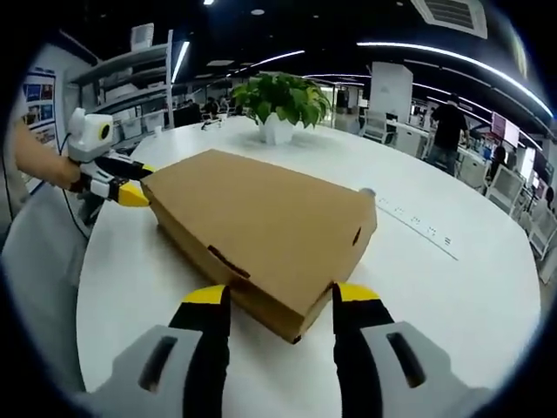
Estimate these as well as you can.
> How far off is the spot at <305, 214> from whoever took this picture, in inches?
5.9 inches
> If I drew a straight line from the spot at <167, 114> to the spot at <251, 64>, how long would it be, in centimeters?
499.8 centimeters
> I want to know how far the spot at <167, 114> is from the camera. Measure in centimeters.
191.9 centimeters
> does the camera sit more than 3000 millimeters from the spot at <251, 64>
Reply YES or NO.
YES
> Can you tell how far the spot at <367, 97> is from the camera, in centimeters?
441.7 centimeters
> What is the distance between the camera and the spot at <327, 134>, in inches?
35.3 inches
